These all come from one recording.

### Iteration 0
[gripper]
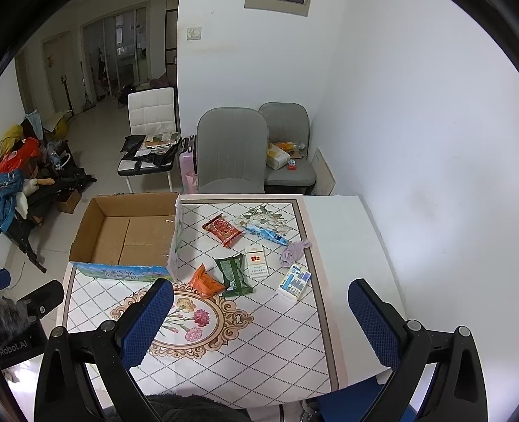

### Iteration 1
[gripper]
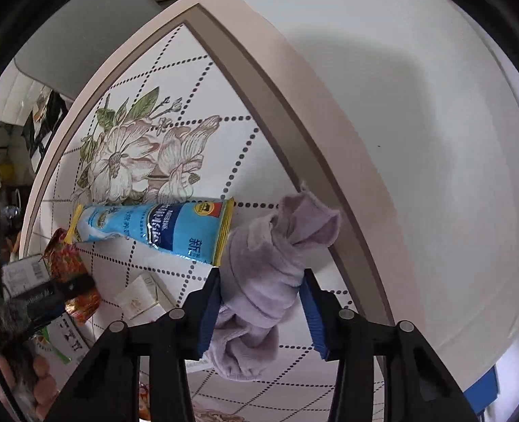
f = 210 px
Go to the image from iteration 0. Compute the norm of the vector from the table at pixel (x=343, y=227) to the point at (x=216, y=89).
1194 mm.
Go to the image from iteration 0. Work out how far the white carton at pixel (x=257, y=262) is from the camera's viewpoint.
613 mm.
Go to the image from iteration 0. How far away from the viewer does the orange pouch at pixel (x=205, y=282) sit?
508 mm.
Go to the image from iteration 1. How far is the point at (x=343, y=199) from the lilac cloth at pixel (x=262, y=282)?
65 mm.
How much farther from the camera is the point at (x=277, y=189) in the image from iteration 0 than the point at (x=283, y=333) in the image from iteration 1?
1346 mm.
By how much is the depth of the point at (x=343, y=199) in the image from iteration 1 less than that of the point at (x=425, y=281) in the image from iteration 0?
382 mm.
